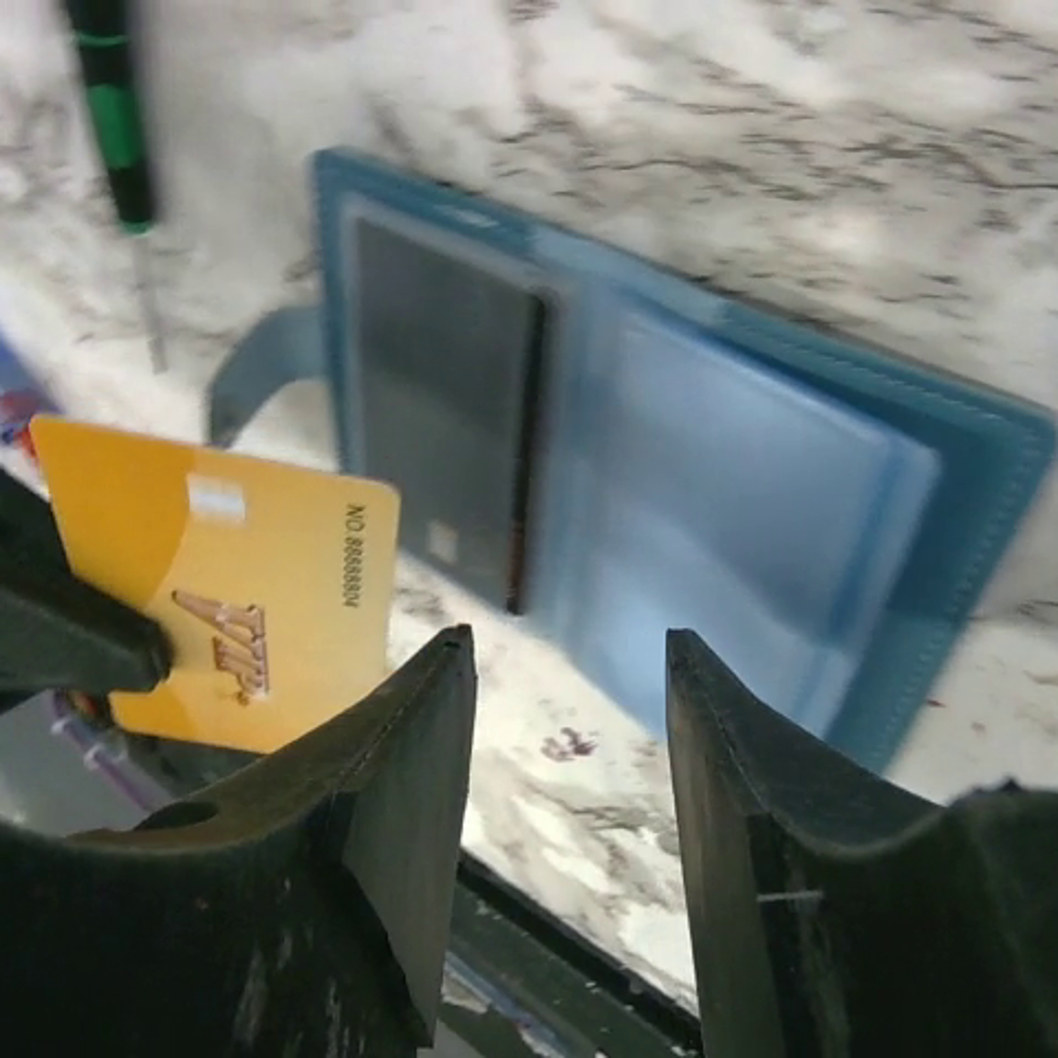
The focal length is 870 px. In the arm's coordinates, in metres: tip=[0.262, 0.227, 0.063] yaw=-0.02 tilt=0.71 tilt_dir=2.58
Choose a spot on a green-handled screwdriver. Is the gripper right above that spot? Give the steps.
Green-handled screwdriver: at (117, 104)
Where the gripper would land: (674, 563)
Offset right in the image: about -0.164 m
Offset up in the image: about 0.080 m
Image right, in the arm's axes = (cos(yaw), sin(yaw)) = (cos(-0.02), sin(-0.02)) = (1.000, -0.020)
Image up, in the arm's axes = (-sin(yaw), cos(yaw)) = (0.020, 1.000)
Move = offset right * image right + offset up * image up = -0.164 * (1.000, -0.020) + 0.080 * (0.020, 1.000) = (-0.162, 0.083) m
Target = tip + move = (0.262, 0.227) + (-0.162, 0.083) = (0.100, 0.310) m
Length of the move = sqrt((-0.162)^2 + 0.083^2) = 0.182 m
Lined up (within 0.02 m)? 0.182 >= 0.02, so no
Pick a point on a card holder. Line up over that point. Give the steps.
Card holder: at (642, 452)
Where the gripper would land: (674, 563)
Offset right in the image: about -0.007 m
Offset up in the image: about 0.022 m
Image right, in the arm's axes = (cos(yaw), sin(yaw)) = (cos(-0.02), sin(-0.02)) = (1.000, -0.020)
Image up, in the arm's axes = (-sin(yaw), cos(yaw)) = (0.020, 1.000)
Move = offset right * image right + offset up * image up = -0.007 * (1.000, -0.020) + 0.022 * (0.020, 1.000) = (-0.007, 0.022) m
Target = tip + move = (0.262, 0.227) + (-0.007, 0.022) = (0.255, 0.249) m
Length of the move = sqrt((-0.007)^2 + 0.022^2) = 0.023 m
Lined up before moving (within 0.02 m)? 0.023 >= 0.02, so no
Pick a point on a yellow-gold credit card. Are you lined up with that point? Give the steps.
Yellow-gold credit card: at (258, 560)
Where the gripper would land: (674, 563)
Offset right in the image: about -0.041 m
Offset up in the image: about 0.017 m
Image right, in the arm's axes = (cos(yaw), sin(yaw)) = (cos(-0.02), sin(-0.02)) = (1.000, -0.020)
Image up, in the arm's axes = (-sin(yaw), cos(yaw)) = (0.020, 1.000)
Move = offset right * image right + offset up * image up = -0.041 * (1.000, -0.020) + 0.017 * (0.020, 1.000) = (-0.041, 0.018) m
Target = tip + move = (0.262, 0.227) + (-0.041, 0.018) = (0.221, 0.245) m
Length of the move = sqrt((-0.041)^2 + 0.018^2) = 0.045 m
Lined up (within 0.02 m)? 0.045 >= 0.02, so no
